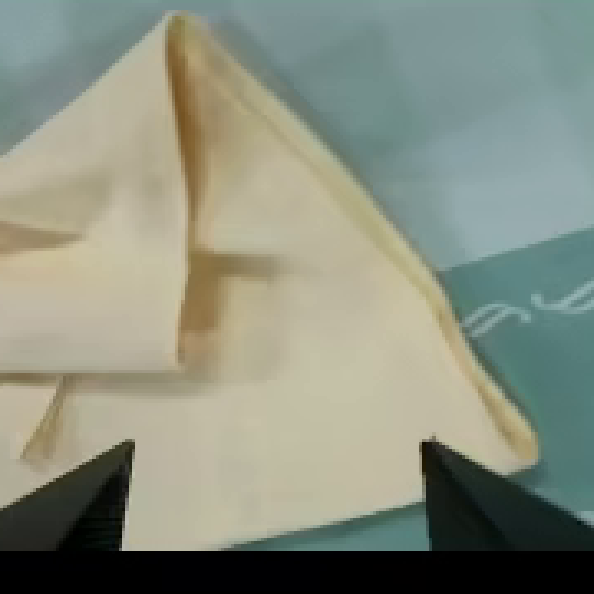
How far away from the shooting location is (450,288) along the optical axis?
9.92 inches

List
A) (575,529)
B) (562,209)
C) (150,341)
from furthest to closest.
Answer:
1. (150,341)
2. (562,209)
3. (575,529)

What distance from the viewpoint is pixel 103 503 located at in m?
0.17

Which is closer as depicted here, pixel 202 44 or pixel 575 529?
pixel 575 529

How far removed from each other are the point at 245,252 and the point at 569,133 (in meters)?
0.12

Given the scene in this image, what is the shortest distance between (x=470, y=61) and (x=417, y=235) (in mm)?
56

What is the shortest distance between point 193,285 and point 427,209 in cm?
10.5

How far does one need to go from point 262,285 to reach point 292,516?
0.10 metres

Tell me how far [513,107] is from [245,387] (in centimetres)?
15.0

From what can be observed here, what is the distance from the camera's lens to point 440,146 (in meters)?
0.24

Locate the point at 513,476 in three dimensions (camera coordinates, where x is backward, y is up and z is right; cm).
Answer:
(-25.9, -6.1, 7.4)

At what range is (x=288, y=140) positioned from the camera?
0.26 metres

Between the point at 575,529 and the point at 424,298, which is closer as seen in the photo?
the point at 575,529

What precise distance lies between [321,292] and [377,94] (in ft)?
0.24

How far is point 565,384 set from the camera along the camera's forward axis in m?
0.24

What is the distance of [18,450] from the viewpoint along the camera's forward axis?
1.307 ft

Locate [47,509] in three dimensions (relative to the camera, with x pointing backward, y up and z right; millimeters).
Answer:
(-146, -42, -49)

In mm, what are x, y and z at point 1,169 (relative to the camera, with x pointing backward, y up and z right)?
(-324, 55, -127)

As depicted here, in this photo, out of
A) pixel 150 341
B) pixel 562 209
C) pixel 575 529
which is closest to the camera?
pixel 575 529

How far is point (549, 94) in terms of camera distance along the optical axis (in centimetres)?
21.8

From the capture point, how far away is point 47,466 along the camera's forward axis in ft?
1.28

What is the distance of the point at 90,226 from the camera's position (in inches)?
12.68
